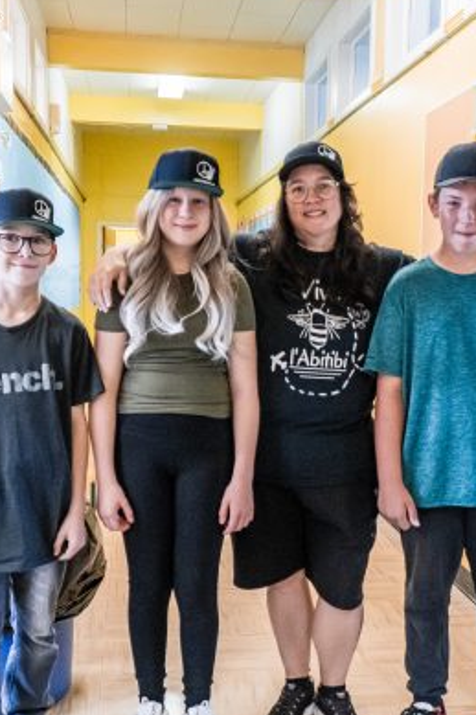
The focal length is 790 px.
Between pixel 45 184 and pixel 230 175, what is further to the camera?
pixel 230 175

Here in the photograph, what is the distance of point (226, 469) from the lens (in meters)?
1.74

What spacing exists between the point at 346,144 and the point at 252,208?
3675 millimetres

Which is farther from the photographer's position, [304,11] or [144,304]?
[304,11]

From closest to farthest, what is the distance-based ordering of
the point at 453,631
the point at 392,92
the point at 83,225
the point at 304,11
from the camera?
the point at 453,631 < the point at 392,92 < the point at 304,11 < the point at 83,225

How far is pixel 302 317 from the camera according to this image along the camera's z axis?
178 centimetres

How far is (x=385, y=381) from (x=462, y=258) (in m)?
0.33

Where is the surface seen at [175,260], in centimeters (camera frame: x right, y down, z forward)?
(-14, -21, 174)

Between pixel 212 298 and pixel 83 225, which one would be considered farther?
pixel 83 225

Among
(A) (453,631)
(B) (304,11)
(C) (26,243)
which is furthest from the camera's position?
(B) (304,11)

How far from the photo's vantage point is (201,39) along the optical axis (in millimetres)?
5924

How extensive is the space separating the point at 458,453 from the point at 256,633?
118 cm

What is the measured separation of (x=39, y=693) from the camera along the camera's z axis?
1758 millimetres

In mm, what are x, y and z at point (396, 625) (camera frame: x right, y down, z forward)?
(540, 917, 2642)

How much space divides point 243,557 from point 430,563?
1.44 ft

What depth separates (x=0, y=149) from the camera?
365 cm

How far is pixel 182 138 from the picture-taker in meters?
9.65

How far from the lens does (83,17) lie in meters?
5.61

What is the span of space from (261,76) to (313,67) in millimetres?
487

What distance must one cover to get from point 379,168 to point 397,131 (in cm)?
33

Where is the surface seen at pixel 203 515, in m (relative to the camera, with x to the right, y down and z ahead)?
(-0.08, 0.35, 1.71)

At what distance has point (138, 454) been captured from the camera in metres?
1.69

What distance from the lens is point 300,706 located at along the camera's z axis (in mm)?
1970
